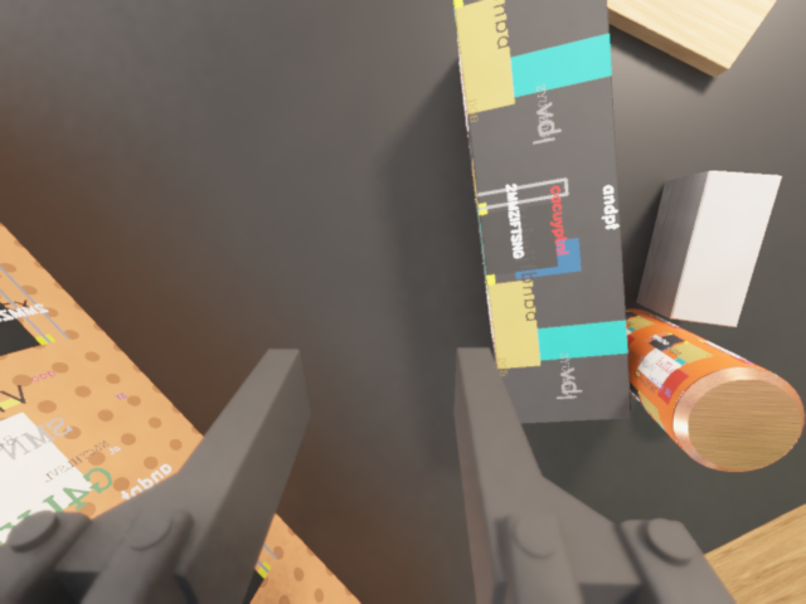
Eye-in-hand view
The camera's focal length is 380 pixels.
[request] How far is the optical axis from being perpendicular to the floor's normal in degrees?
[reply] 75
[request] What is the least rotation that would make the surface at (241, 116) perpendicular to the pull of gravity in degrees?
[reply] 0
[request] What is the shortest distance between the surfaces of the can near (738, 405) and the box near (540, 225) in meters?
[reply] 0.005
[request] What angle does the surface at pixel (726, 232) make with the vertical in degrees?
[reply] 90
